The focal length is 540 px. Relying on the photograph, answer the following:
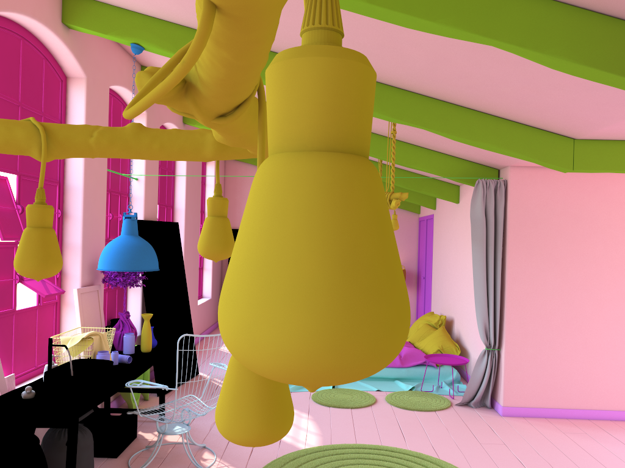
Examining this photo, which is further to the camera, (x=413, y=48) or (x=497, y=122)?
(x=497, y=122)

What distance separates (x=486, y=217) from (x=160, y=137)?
18.5 ft

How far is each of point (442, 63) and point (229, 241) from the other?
9.66 ft

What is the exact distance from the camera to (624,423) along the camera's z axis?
20.3ft

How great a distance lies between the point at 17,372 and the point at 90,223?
61.6 inches

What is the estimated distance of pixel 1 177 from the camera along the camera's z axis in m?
4.42

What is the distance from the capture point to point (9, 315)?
4456 mm

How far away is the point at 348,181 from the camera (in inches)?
10.1

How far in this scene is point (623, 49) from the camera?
103 inches

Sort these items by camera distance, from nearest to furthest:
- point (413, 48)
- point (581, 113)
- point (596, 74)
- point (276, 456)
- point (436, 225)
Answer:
1. point (596, 74)
2. point (413, 48)
3. point (581, 113)
4. point (276, 456)
5. point (436, 225)

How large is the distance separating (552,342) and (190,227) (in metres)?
6.02

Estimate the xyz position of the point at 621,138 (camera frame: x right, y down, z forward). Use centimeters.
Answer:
(260, -86, 456)

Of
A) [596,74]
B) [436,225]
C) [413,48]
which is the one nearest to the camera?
[596,74]

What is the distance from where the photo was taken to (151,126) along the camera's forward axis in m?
7.21

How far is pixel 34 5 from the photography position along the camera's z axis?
14.1ft

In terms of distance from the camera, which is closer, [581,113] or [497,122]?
[581,113]

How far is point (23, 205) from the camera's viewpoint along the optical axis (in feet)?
15.1

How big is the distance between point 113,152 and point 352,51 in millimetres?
1161

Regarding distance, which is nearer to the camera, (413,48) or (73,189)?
(413,48)

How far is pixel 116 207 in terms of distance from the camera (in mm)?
6668

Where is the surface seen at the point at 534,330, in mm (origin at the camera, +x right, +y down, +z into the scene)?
(2598, 1057, 6320)

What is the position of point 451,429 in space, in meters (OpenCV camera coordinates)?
(1.49, 2.04, 5.81)

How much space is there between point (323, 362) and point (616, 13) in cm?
300
